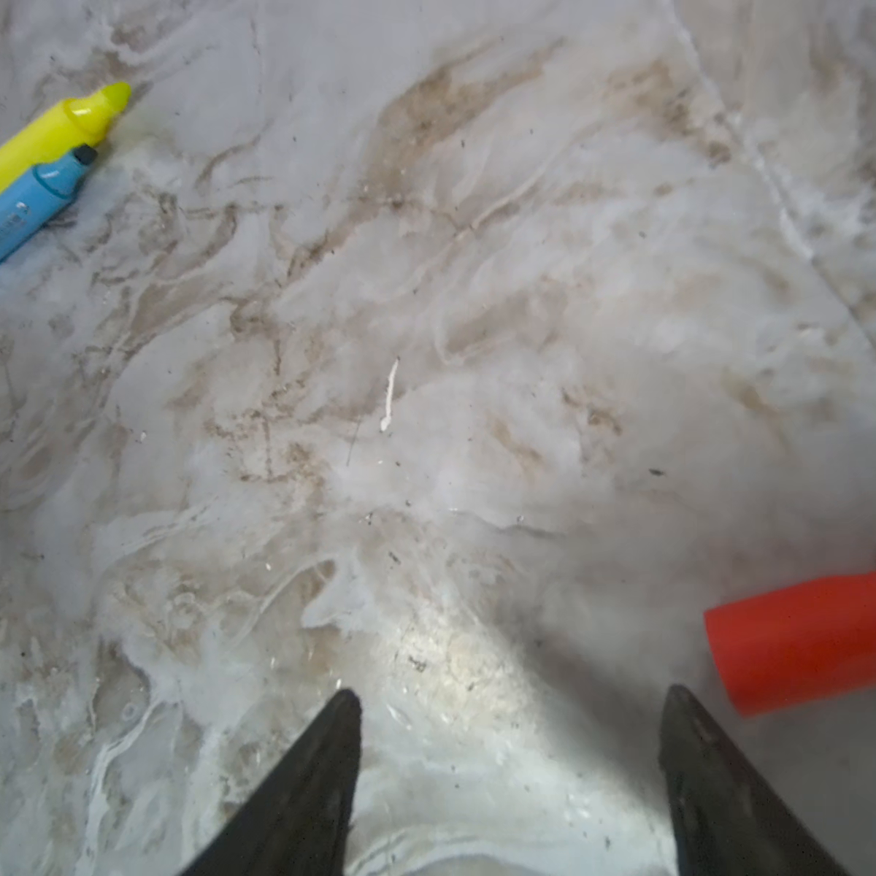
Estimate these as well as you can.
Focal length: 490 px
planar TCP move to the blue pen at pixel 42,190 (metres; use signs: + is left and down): [+0.190, -0.082]
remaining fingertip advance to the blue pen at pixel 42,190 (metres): 0.152
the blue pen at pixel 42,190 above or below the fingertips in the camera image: above
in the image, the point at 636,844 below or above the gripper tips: below
